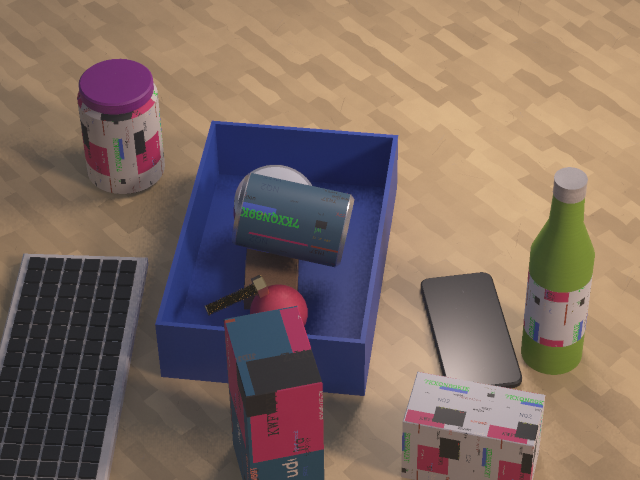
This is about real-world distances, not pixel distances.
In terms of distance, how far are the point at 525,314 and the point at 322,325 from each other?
0.208 metres

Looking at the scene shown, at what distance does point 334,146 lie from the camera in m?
1.898

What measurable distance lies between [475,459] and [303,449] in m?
0.161

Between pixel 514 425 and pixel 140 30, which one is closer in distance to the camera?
pixel 514 425

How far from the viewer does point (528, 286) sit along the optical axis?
1687 mm

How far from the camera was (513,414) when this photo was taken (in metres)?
1.597

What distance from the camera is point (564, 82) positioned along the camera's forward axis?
2.058 m

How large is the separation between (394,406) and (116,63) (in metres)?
0.484

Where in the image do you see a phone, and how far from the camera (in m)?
(470, 329), 1.771 m

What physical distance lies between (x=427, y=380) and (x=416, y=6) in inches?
26.73

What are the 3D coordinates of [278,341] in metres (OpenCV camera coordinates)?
(-0.036, 0.088, 1.539)

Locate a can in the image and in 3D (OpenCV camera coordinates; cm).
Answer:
(292, 219), at (-2.7, -2.0, 173.1)

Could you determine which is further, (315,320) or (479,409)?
(315,320)

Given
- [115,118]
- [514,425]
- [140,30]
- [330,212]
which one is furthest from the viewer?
[140,30]

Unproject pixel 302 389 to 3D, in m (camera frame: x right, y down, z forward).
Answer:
(-0.015, 0.126, 1.505)

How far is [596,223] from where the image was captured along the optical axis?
1889 millimetres

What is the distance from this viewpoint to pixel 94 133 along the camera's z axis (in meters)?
1.873

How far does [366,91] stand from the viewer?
6.731 ft

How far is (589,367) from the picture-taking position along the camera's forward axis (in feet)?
5.719
